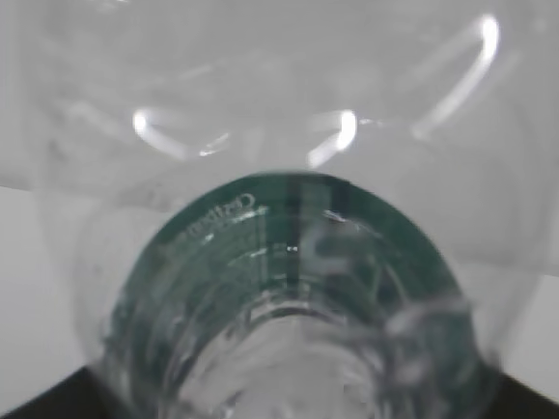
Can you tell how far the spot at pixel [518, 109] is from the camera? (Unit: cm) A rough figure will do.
36 cm

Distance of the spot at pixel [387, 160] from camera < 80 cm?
yes

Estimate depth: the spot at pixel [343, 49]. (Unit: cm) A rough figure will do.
36 cm

